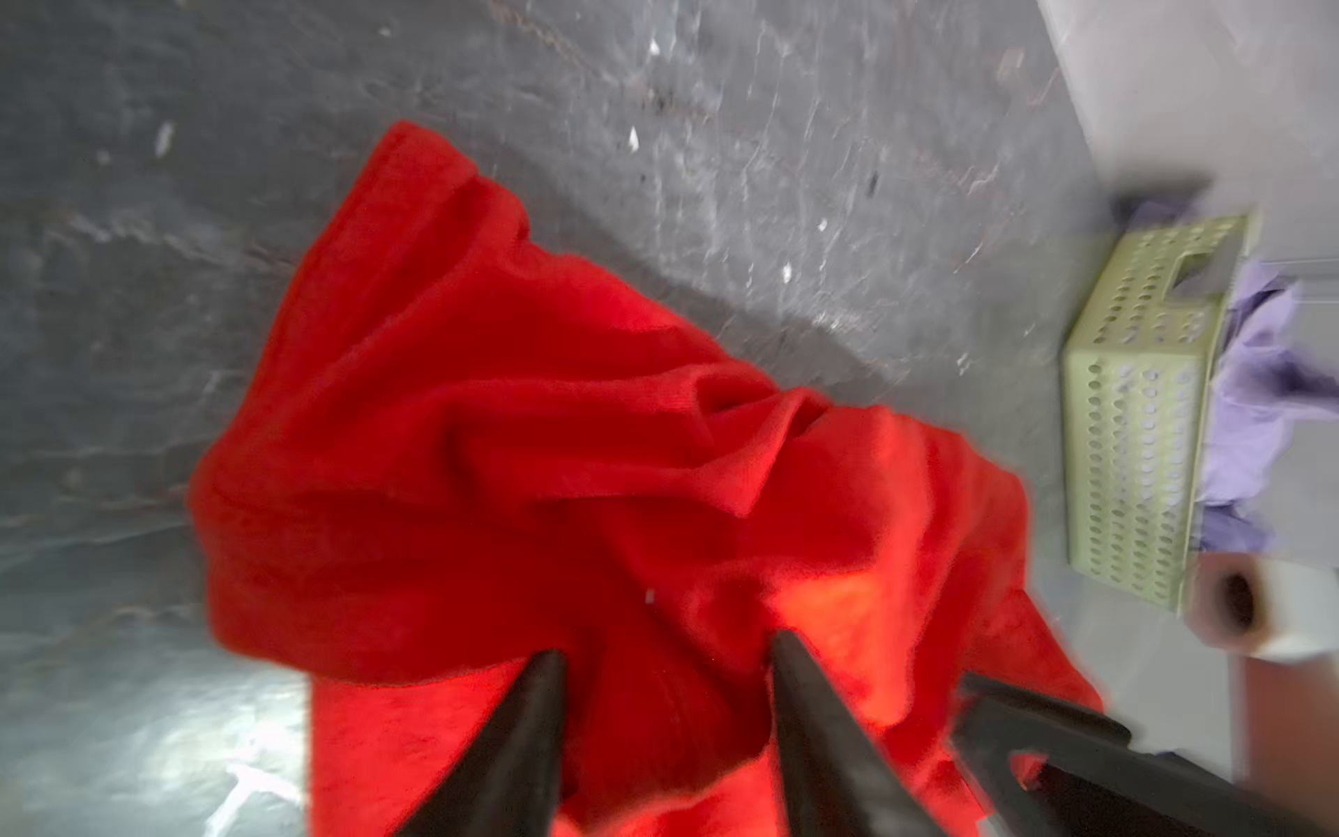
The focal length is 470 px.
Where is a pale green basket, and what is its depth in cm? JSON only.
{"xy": [1141, 347], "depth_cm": 35.4}
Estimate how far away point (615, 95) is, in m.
0.128
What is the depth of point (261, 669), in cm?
9.4
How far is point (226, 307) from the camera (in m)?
0.086
